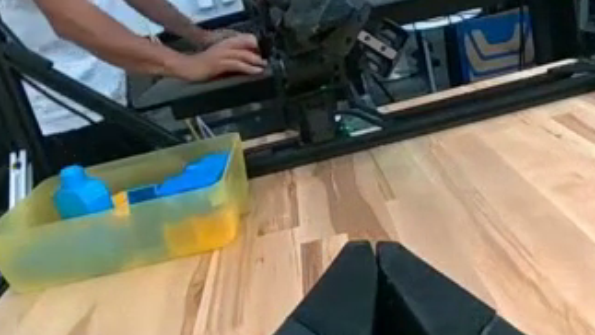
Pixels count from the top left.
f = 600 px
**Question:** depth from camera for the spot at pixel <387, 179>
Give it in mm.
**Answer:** 645 mm

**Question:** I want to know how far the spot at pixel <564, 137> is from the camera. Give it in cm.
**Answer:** 63.2 cm

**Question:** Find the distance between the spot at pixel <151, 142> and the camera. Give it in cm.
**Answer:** 80.7 cm

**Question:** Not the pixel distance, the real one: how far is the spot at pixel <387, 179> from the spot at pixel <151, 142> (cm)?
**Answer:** 33.6 cm

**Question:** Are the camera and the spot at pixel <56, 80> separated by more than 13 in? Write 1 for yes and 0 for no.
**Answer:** 1

